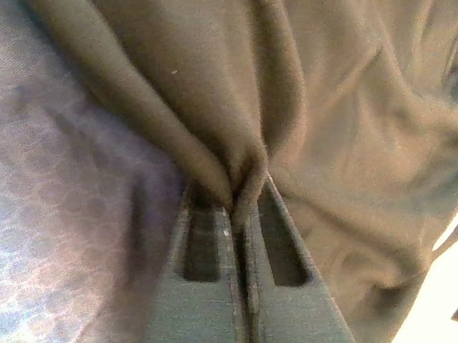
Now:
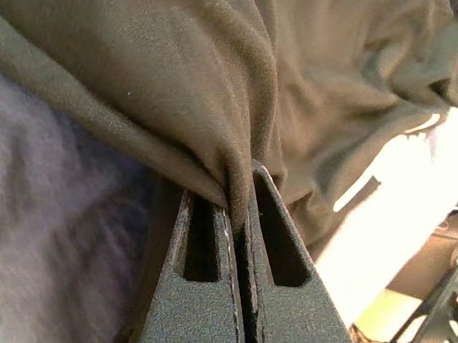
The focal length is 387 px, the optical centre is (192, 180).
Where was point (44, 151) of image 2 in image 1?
[159, 200]
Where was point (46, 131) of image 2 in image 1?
[161, 177]
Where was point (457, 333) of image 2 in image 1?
out of view
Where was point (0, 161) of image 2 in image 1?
[117, 213]
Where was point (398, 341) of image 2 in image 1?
out of view
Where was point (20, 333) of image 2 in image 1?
out of view
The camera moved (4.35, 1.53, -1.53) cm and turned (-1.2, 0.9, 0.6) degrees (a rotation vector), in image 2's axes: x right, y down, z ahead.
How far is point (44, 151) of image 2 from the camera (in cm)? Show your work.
Same point in image 1: (159, 200)
Lens distortion: small
Corrected for the turn = (159, 200) rotated by (1.2, -0.9, -0.6) degrees = (153, 192)
Shift in x = 153 - 44 = 109 px
Pixels from centre = 153 - 192 = -39 px
Depth = (focal length * move right - pixels from centre * move ahead) / shift = (387 * 4.35 - (-39) * (-1.53)) / 109 = (1683.45 - 59.67) / 109 = 1623.78 / 109 = 14.9 cm
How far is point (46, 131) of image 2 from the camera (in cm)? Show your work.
Same point in image 1: (161, 177)
Lens distortion: small
Corrected for the turn = (161, 177) rotated by (1.2, -0.9, -0.6) degrees = (155, 169)
Shift in x = 155 - 46 = 109 px
Pixels from centre = 155 - 192 = -37 px
Depth = (focal length * move right - pixels from centre * move ahead) / shift = (387 * 4.35 - (-37) * (-1.53)) / 109 = (1683.45 - 56.61) / 109 = 1626.84 / 109 = 14.9 cm
